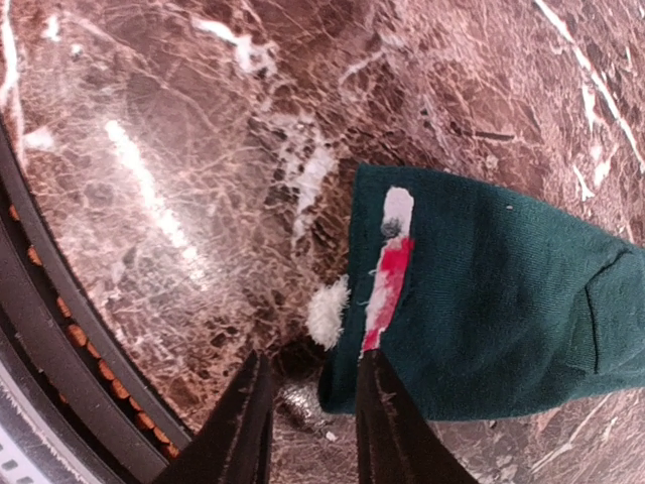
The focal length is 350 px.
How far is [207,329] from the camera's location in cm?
10.2

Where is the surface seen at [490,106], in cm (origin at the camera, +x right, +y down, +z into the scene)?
(6.1, -4.7, 10.1)

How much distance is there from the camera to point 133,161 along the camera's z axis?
9.2 cm

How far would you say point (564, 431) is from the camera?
0.129 metres

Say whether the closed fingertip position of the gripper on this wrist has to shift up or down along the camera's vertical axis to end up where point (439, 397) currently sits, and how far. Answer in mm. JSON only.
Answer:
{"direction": "down", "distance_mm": 24}

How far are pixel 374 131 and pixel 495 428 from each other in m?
0.131

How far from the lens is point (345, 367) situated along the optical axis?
96 millimetres

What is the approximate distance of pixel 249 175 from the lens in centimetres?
9.7

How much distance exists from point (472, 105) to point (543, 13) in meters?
0.064

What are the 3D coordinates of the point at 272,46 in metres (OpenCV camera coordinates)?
(-0.012, -0.059, 0.092)

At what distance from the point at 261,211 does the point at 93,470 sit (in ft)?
0.433

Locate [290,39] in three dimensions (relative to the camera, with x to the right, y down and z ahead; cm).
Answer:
(-0.7, -6.1, 9.2)

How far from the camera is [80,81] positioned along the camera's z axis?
0.086 metres

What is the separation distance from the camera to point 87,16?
82 mm

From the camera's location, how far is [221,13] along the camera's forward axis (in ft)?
0.290

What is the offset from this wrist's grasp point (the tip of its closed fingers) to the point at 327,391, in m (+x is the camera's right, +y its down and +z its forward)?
(0.003, 0.016, 0.020)

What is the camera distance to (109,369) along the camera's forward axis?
0.105 meters

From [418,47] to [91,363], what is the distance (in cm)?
15.7

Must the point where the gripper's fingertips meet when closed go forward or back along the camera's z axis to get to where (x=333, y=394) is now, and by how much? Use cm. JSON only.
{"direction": "forward", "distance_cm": 1.8}

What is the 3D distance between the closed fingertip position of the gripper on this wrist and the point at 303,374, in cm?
3.0

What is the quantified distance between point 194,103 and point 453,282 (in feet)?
0.316

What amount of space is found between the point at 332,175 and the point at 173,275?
0.056 meters
